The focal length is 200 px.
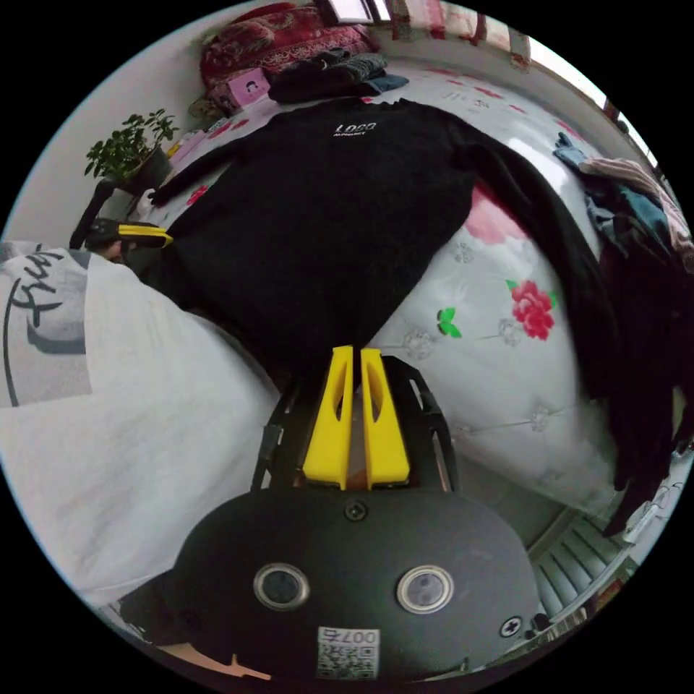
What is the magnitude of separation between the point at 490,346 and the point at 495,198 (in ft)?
0.840

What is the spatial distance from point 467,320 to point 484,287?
0.180 feet

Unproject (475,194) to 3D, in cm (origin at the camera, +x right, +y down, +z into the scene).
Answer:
(20.8, -25.3, 22.4)

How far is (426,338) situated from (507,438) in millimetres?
165

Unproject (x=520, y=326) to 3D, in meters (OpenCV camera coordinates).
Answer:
(0.220, -0.033, 0.196)

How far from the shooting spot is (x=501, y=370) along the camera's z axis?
0.643ft

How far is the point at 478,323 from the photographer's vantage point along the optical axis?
0.208m

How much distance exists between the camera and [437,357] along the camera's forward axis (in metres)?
0.213

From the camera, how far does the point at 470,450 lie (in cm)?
20.8

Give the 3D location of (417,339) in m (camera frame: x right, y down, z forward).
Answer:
(0.081, -0.015, 0.219)

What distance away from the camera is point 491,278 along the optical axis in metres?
0.211

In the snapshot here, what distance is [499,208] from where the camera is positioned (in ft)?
0.701

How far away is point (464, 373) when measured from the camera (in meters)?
0.205

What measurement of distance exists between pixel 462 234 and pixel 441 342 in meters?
0.163

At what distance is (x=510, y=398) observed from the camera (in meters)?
0.190

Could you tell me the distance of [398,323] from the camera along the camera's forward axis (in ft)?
0.742

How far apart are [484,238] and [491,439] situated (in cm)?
26.9
